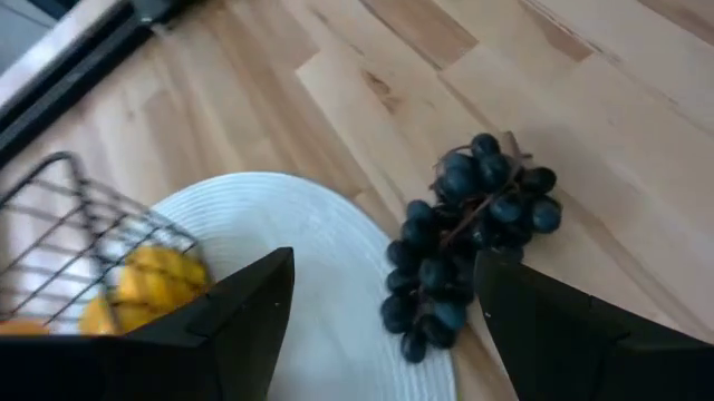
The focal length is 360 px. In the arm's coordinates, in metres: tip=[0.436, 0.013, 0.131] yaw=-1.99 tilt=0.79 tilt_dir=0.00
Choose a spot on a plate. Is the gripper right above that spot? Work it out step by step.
Plate: at (249, 212)
Spot straight below the gripper: (455, 300)
Error right in the image ≈ -0.170 m
Error up in the image ≈ 0.083 m
Image right, in the arm's axes = (cos(yaw), sin(yaw)) = (cos(-1.99), sin(-1.99)) = (-0.407, -0.913)
Image up, in the arm's axes = (-sin(yaw), cos(yaw)) = (0.913, -0.407)
Move = error right × image right + error up × image up = -0.170 × (-0.407, -0.913) + 0.083 × (0.913, -0.407) = (0.145, 0.121) m
Goal = tip + move = (0.436, 0.013) + (0.145, 0.121) = (0.581, 0.134) m
Distance to move = √(0.145² + 0.121²) = 0.189 m
Lined up (within 0.02 m)? 0.189 ≥ 0.02, so no
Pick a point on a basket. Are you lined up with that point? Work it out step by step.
Basket: at (58, 280)
Spot straight below the gripper: (455, 300)
Error right in the image ≈ -0.400 m
Error up in the image ≈ 0.036 m
Image right, in the arm's axes = (cos(yaw), sin(yaw)) = (cos(-1.99), sin(-1.99)) = (-0.407, -0.913)
Image up, in the arm's axes = (-sin(yaw), cos(yaw)) = (0.913, -0.407)
Move = error right × image right + error up × image up = -0.400 × (-0.407, -0.913) + 0.036 × (0.913, -0.407) = (0.196, 0.351) m
Goal = tip + move = (0.436, 0.013) + (0.196, 0.351) = (0.632, 0.364) m
Distance to move = √(0.196² + 0.351²) = 0.402 m
Lined up (within 0.02 m)? 0.402 ≥ 0.02, so no
